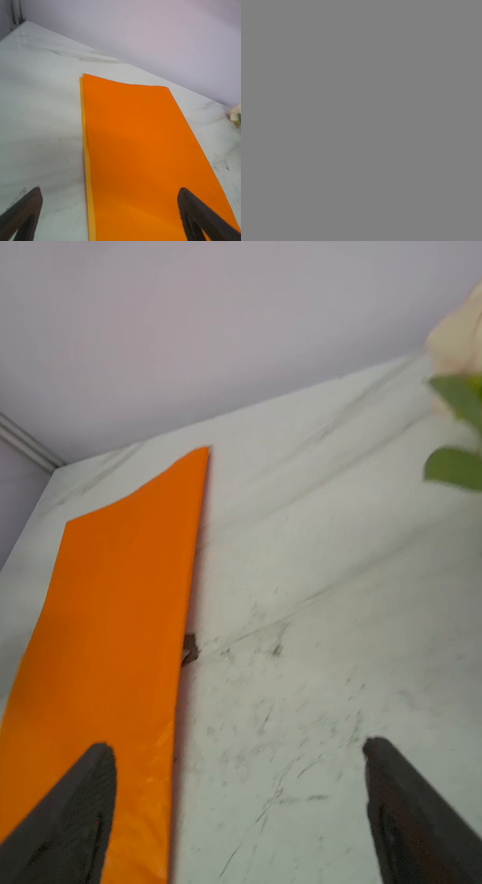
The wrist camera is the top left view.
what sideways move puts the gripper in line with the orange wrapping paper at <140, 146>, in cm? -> 6.6cm to the right
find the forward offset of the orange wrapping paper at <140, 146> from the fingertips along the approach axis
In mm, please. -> 170mm
